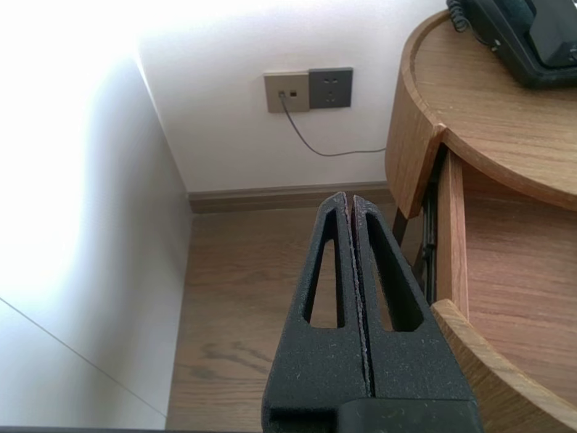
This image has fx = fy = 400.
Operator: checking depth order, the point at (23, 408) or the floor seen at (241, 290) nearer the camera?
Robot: The point at (23, 408)
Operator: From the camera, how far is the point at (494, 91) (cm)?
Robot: 42.4 cm
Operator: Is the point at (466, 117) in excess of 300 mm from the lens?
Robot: Yes
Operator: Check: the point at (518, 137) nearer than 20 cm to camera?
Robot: No
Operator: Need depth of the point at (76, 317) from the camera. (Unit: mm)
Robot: 502 mm
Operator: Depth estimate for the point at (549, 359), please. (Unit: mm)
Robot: 342 mm
